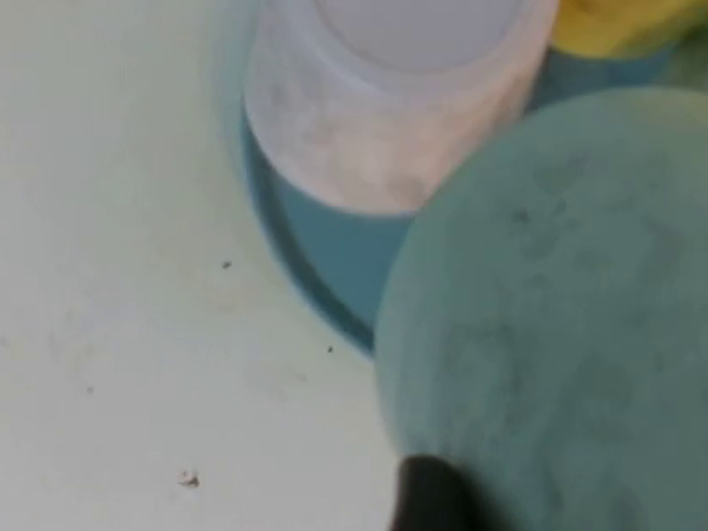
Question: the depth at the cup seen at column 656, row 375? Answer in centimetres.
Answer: 9.6 cm.

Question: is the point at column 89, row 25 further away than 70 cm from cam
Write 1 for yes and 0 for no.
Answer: 0

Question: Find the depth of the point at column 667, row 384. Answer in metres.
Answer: 0.095 m.

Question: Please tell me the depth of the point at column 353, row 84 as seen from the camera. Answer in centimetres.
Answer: 21.9 cm.

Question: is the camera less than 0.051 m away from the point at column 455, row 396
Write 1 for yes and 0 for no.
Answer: 0

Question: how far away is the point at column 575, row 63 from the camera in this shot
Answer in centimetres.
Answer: 34.2 cm.

